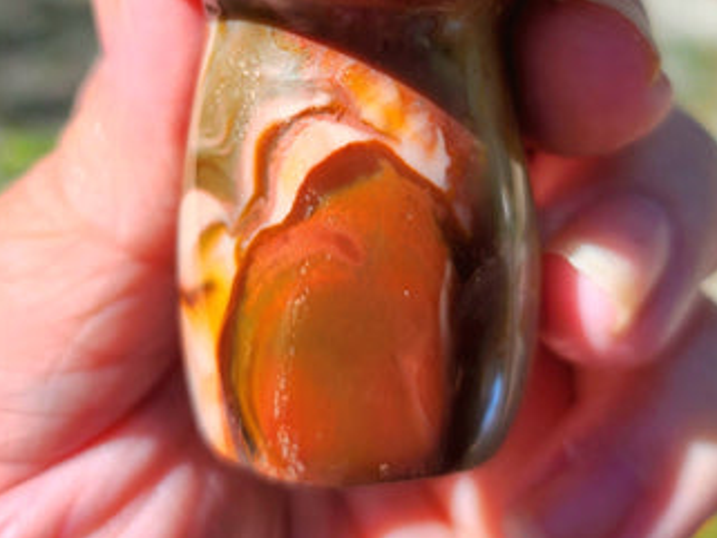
Check whether the width of the mushroom stem is under 2cm. -> No
At what distance from the camera does the polished stone mushroom appear in centimetres? -> Approx. 17.2cm
Distance of the mushroom stem from the lens in centimetres? -> Approx. 17.1cm
